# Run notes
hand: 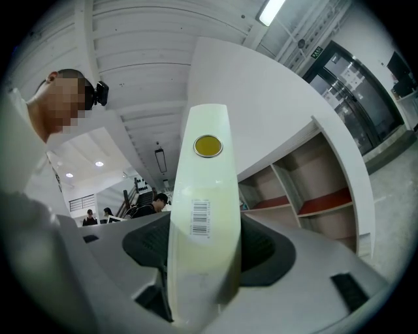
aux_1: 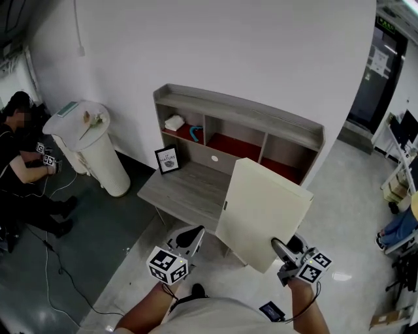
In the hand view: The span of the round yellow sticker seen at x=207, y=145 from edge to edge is 31 millimeters.
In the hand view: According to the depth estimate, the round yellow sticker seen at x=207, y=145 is 103 millimeters from the camera.
